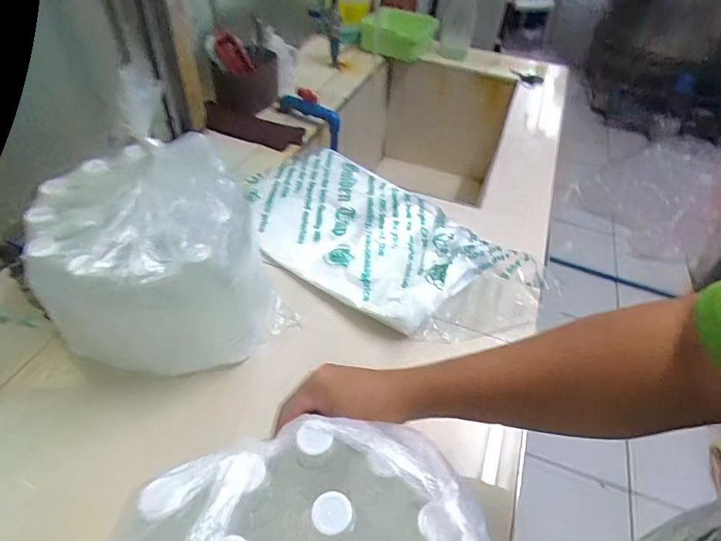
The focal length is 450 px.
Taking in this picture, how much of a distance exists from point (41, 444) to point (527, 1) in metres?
2.674

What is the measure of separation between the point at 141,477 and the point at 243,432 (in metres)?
0.136

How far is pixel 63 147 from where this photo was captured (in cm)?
72.5

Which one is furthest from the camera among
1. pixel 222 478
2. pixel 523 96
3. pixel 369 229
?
pixel 523 96

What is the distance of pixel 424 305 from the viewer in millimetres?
630

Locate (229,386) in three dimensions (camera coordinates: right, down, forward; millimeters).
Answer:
(-175, 155, 605)

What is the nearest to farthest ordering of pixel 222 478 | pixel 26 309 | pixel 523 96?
pixel 222 478 → pixel 26 309 → pixel 523 96

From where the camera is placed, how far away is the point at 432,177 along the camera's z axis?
4.992 feet

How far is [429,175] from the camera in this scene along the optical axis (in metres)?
1.513

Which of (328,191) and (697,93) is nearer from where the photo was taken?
(328,191)

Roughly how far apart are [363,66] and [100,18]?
64.6 cm

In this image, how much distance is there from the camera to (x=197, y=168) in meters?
0.491

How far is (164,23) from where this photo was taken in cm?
78.8

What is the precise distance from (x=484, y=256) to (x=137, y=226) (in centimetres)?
41.8

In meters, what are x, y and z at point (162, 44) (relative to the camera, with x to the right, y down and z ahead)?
(-0.352, -0.401, 0.802)

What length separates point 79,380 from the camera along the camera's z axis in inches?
22.61

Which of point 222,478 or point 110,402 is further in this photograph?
point 110,402

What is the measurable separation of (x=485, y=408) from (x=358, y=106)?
106.1 cm

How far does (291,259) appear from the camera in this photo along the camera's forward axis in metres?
0.683

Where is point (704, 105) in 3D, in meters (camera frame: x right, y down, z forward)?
(1.722, -0.826, 2.264)

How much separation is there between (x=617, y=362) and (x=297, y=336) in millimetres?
387

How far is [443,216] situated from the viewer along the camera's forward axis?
764 mm
